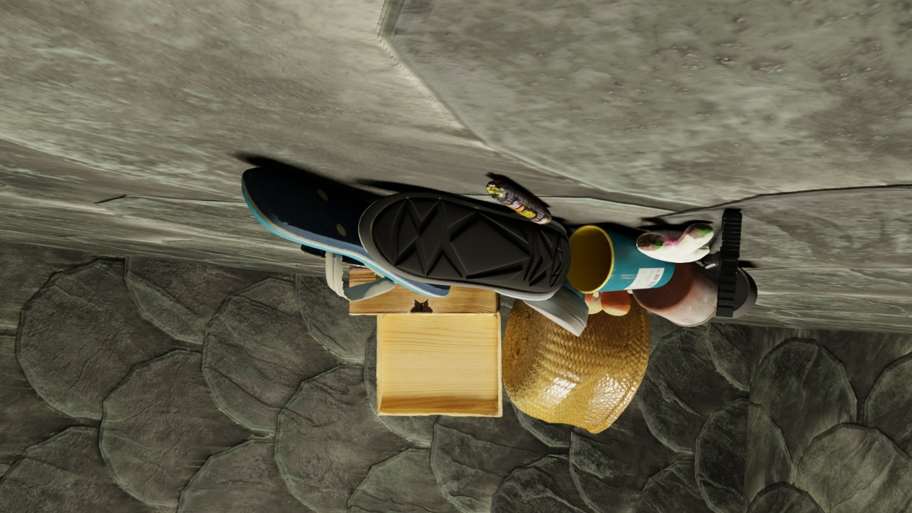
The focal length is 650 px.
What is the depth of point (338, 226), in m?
0.66
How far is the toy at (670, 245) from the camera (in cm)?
71.2
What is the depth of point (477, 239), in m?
0.69
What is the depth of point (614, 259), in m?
0.73
